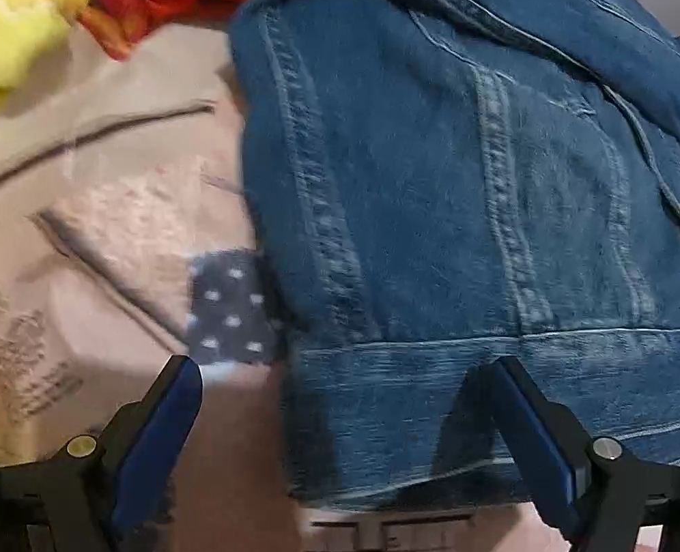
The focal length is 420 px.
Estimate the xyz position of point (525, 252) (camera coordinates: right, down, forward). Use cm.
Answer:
(7.0, -0.8, 14.8)

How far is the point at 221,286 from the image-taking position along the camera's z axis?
0.148m

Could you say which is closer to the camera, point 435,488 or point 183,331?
point 435,488

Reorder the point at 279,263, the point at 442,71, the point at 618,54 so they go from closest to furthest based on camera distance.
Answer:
1. the point at 279,263
2. the point at 442,71
3. the point at 618,54

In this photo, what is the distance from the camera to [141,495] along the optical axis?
71 millimetres

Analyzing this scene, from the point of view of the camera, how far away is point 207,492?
12.4 centimetres

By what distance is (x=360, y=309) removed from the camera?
0.445 ft

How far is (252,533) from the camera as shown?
12.0 cm

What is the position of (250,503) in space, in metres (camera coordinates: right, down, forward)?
(-0.030, 0.077, 0.124)

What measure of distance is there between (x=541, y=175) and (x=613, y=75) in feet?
0.563

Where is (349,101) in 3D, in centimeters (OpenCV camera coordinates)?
(0.4, -7.2, 16.2)

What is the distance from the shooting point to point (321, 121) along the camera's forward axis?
159 mm

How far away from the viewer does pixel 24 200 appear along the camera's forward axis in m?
0.136

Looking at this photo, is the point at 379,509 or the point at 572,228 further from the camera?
the point at 572,228

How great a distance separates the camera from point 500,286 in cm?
14.3

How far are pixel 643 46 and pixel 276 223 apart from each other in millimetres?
352

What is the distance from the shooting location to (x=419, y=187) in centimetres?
15.3

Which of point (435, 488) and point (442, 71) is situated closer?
point (435, 488)

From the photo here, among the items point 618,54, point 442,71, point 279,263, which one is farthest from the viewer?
point 618,54

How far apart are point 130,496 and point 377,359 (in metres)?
0.083

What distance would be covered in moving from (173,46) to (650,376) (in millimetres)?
286

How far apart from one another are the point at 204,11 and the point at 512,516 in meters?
0.296

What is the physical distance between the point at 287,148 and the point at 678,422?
198 mm
